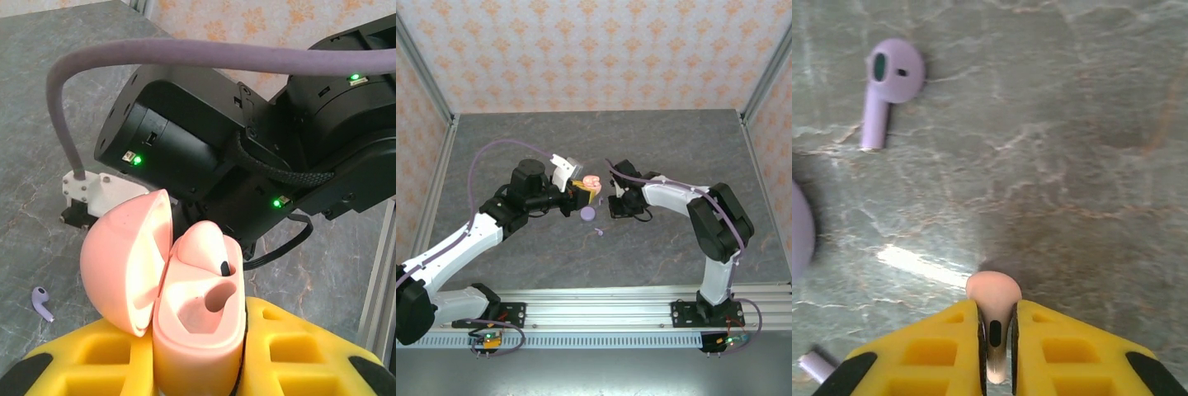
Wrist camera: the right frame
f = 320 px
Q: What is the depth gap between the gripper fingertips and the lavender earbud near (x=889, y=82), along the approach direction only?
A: 1.5 cm
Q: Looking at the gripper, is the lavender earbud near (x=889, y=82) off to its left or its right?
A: left
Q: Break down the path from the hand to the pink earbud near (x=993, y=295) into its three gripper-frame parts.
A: 0.2 cm left, then 0.7 cm up, then 0.2 cm forward
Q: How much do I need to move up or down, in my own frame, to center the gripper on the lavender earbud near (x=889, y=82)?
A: 6.3 cm up
